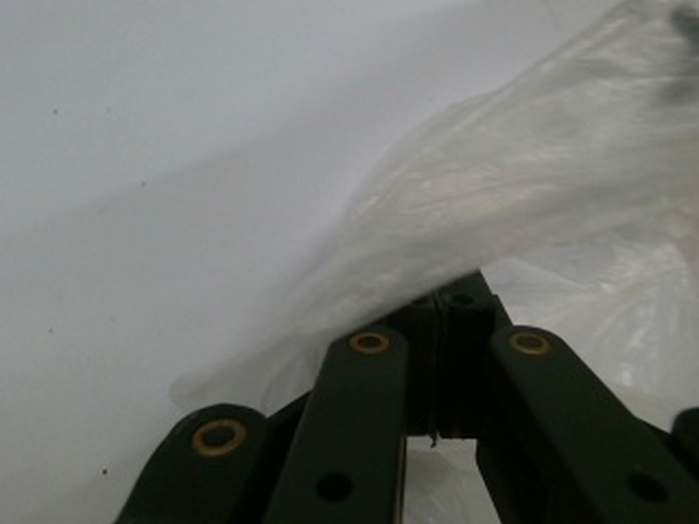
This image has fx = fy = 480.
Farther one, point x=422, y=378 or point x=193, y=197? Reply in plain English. Of point x=422, y=378 and point x=193, y=197, the more distant from the viewpoint is point x=193, y=197.
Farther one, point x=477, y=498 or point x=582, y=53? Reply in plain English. Of point x=477, y=498 and point x=582, y=53, the more distant from the viewpoint is point x=582, y=53.
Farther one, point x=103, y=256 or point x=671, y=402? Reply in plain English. Of point x=103, y=256 and point x=671, y=402, the more distant from the viewpoint is point x=671, y=402.
